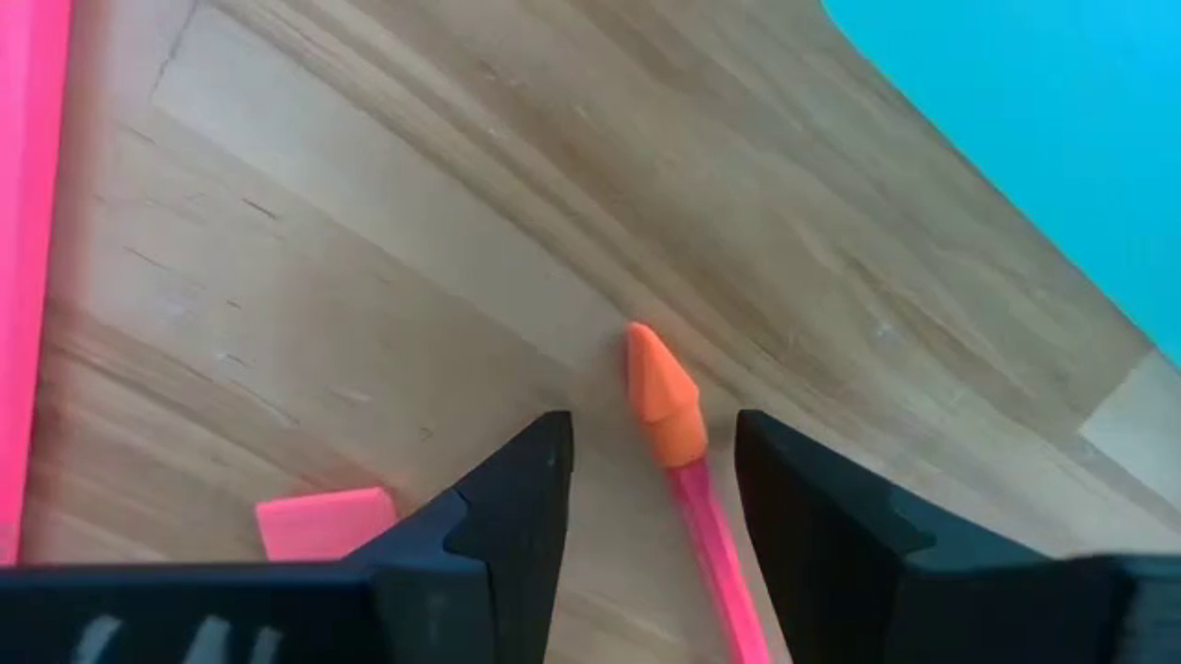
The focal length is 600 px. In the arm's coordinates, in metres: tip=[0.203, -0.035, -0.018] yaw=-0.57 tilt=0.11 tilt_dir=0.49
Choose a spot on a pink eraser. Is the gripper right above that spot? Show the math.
Pink eraser: pixel (318, 526)
Where the gripper would land: (658, 435)
Gap right in the image ≈ -0.061 m
Gap up in the image ≈ -0.016 m
Image right, in the arm's axes = (cos(yaw), sin(yaw)) = (cos(-0.57), sin(-0.57)) = (0.842, -0.540)
Image up, in the arm's axes = (-sin(yaw), cos(yaw)) = (0.540, 0.842)
Move = gap right × image right + gap up × image up = -0.061 × (0.842, -0.540) + (-0.016) × (0.540, 0.842) = (-0.060, 0.019) m
Target = tip + move = (0.203, -0.035) + (-0.060, 0.019) = (0.143, -0.016) m
Length of the move = √((-0.060)² + 0.019²) = 0.063 m
Lined up (within 0.02 m)? 0.063 ≥ 0.02, so no
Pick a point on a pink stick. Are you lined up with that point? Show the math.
Pink stick: pixel (703, 513)
Where the gripper would land: (658, 435)
Gap right in the image ≈ 0.009 m
Gap up in the image ≈ -0.017 m
Image right, in the arm's axes = (cos(yaw), sin(yaw)) = (cos(-0.57), sin(-0.57)) = (0.842, -0.540)
Image up, in the arm's axes = (-sin(yaw), cos(yaw)) = (0.540, 0.842)
Move = gap right × image right + gap up × image up = 0.009 × (0.842, -0.540) + (-0.017) × (0.540, 0.842) = (-0.002, -0.019) m
Target = tip + move = (0.203, -0.035) + (-0.002, -0.019) = (0.201, -0.054) m
Length of the move = √((-0.002)² + (-0.019)²) = 0.019 m
Lined up (within 0.02 m)? 0.019 < 0.02, so yes
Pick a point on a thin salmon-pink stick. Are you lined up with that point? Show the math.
Thin salmon-pink stick: pixel (39, 126)
Where the gripper would land: (658, 435)
Gap right in the image ≈ -0.091 m
Gap up in the image ≈ 0.053 m
Image right, in the arm's axes = (cos(yaw), sin(yaw)) = (cos(-0.57), sin(-0.57)) = (0.842, -0.540)
Image up, in the arm's axes = (-sin(yaw), cos(yaw)) = (0.540, 0.842)
Move = gap right × image right + gap up × image up = -0.091 × (0.842, -0.540) + 0.053 × (0.540, 0.842) = (-0.048, 0.094) m
Target = tip + move = (0.203, -0.035) + (-0.048, 0.094) = (0.155, 0.059) m
Length of the move = √((-0.048)² + 0.094²) = 0.106 m
Lined up (within 0.02 m)? 0.106 ≥ 0.02, so no
